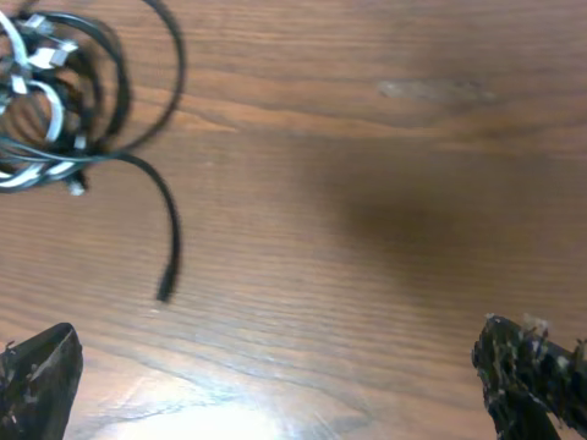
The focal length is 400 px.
Question: How far apart, point to point, are the surface at <460, 301> and the surface at <483, 187>?
(a) 7.7 cm (b) 15.6 cm
Answer: a

Question: Now find how far the surface at <44, 186> is from the surface at <34, 289>.
(a) 7.9 cm (b) 3.2 cm (c) 5.0 cm (d) 12.3 cm
Answer: a

Question: What's the straight distance from the surface at <91, 185> over to the surface at <321, 131>?
(a) 7.0 cm (b) 17.7 cm (c) 28.2 cm (d) 11.1 cm
Answer: b

Question: Distance of the surface at <460, 301> from the lens?
(a) 55.1 cm (b) 25.4 cm (c) 5.4 cm (d) 11.7 cm
Answer: b

Question: More than 50 cm between the camera and the surface at <583, 213>?
(a) Yes (b) No
Answer: b

